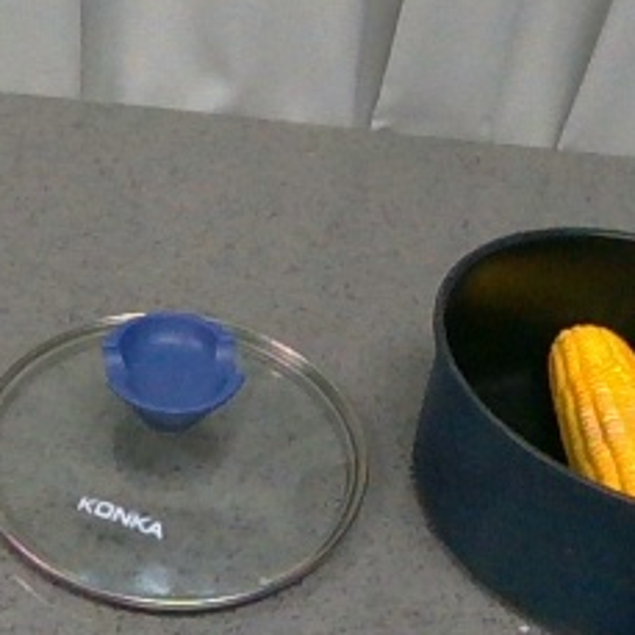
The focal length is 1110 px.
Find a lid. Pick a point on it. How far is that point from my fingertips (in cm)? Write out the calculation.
Where the fingertips would meet: at (279, 438), depth ~ 10.2 cm
Lid: at (148, 508), depth ~ 45.4 cm
Forward = object depth - fingertip depth = 45.4 - 10.2 = 35.2 cm
Right of the fingertips ~ -1.8 cm
Down from the fingertips ~ 9.3 cm
Straight-line distance = sqrt(forward**2 + right**2 + down**2) = sqrt(35.2**2 + (-1.8)**2 + 9.3**2) = 36.5 cm
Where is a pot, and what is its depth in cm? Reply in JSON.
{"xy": [616, 572], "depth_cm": 38.1}
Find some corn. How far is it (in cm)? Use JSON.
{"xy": [628, 442], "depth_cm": 41.7}
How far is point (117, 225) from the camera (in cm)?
63.1
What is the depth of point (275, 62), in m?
0.721
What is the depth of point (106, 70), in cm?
75.3
